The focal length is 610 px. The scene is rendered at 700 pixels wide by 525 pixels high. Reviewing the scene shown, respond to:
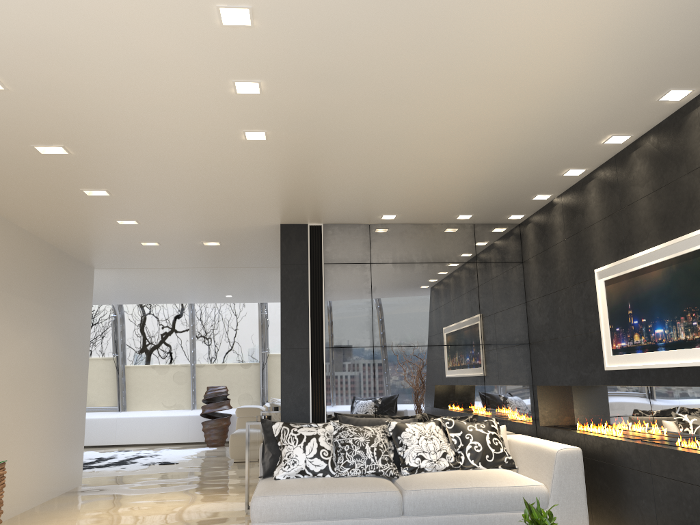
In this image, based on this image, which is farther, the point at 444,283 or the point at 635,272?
the point at 444,283

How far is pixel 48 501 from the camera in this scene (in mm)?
6869

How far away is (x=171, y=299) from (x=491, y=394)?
7.35m

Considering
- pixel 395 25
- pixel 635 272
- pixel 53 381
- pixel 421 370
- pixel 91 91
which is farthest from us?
pixel 53 381

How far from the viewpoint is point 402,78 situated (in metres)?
3.40

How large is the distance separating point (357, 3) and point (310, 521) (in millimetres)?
3625

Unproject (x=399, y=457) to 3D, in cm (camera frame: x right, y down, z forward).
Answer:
(44, 172, 534)

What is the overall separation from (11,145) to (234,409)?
10.2 meters

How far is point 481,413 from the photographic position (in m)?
6.20

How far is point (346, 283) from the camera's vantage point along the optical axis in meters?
6.35

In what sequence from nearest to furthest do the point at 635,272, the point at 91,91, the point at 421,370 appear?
1. the point at 91,91
2. the point at 635,272
3. the point at 421,370

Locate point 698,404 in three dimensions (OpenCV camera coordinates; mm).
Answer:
(2452, 999, 4268)

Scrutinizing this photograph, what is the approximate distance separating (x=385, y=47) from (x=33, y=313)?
5291 millimetres

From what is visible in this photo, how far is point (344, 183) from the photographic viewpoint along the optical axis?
5163mm

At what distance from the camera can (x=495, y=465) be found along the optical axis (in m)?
5.40

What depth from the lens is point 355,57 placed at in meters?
3.16

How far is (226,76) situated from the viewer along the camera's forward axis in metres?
3.32

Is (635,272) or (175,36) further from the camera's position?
(635,272)

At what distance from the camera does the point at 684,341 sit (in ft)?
12.5

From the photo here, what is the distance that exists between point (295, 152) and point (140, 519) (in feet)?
12.8

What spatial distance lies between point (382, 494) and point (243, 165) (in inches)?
108

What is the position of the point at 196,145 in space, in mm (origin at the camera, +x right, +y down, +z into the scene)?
(-1083, -822, 4277)

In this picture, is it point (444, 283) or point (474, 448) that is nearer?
point (474, 448)
